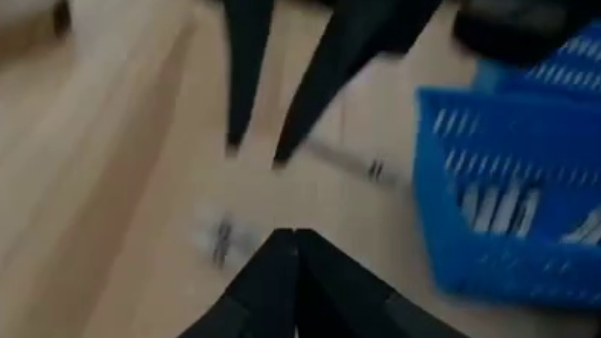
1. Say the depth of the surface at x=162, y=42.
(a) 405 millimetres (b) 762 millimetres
(a) 405 millimetres
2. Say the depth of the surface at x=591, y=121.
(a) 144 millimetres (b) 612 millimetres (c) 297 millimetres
(c) 297 millimetres
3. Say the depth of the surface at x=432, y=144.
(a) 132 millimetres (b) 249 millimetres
(b) 249 millimetres
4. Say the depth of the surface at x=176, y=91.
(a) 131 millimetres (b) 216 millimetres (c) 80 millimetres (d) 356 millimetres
(d) 356 millimetres
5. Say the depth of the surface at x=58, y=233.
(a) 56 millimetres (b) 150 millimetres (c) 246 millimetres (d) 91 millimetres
(c) 246 millimetres
